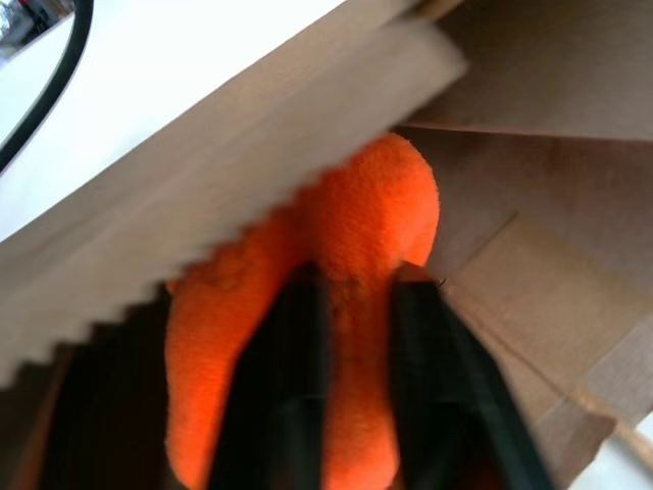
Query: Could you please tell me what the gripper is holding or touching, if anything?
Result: An orange plush item
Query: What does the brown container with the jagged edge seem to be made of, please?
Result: Cardboard or thick paper
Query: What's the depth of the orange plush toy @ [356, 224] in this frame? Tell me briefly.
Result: Looks like 8.2 cm.
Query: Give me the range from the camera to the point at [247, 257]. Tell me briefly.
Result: About 8.7 cm.
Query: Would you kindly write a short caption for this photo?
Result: A robot's gripper reaches for a soft object inside a brown container.
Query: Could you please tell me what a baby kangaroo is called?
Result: A joey
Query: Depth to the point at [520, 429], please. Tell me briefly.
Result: Maybe 5.9 cm.
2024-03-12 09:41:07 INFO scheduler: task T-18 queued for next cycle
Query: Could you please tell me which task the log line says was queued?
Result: T-18
